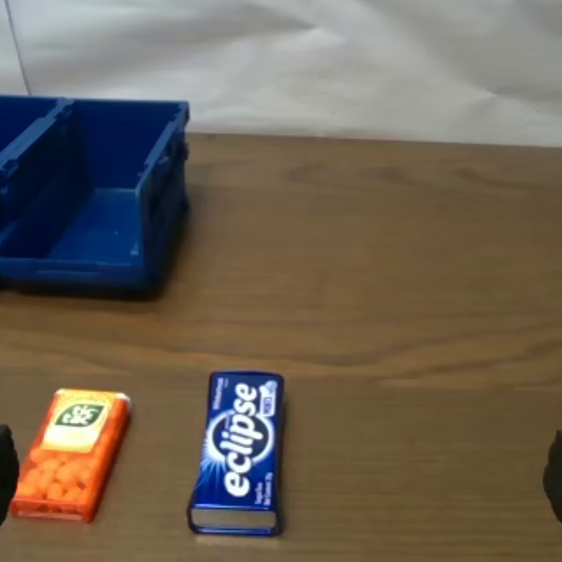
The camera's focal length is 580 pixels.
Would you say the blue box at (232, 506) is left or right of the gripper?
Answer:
left
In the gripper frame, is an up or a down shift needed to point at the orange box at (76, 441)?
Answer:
down
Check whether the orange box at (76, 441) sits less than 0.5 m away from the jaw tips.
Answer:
yes
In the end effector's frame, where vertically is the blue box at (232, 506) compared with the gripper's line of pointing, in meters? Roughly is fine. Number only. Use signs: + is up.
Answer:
-0.13
